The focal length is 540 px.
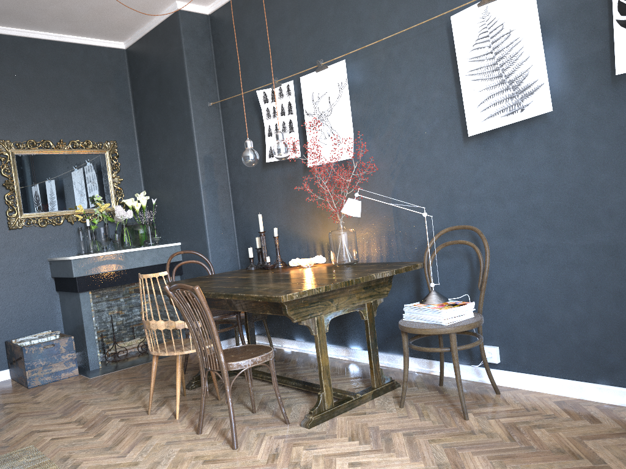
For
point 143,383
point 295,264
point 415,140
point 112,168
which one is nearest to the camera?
point 415,140

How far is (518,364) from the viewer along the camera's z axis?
2.99 meters

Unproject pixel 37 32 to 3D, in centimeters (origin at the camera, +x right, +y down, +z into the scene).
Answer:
(-246, -189, 485)

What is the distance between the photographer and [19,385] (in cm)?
432

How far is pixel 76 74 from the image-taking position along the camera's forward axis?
5.10 meters

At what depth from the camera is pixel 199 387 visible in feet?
12.1

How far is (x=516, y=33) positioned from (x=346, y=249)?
1546 millimetres

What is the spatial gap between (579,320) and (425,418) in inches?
36.0

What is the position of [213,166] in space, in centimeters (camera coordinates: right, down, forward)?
(-88, -68, 476)

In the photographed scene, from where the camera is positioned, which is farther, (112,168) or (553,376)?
(112,168)

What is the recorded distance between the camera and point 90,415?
3363 mm

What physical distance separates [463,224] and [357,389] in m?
1.16

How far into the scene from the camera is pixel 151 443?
2.80m

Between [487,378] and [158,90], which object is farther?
[158,90]

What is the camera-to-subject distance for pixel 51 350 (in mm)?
4297

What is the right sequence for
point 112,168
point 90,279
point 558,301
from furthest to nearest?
point 112,168
point 90,279
point 558,301

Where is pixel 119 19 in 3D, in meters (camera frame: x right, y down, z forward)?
(-1.72, -1.98, 4.80)

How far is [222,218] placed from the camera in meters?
4.80

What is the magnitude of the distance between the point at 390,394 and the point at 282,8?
2.89 m

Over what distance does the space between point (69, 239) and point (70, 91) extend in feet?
4.55

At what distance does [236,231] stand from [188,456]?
2.56 metres

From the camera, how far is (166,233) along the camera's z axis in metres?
5.24
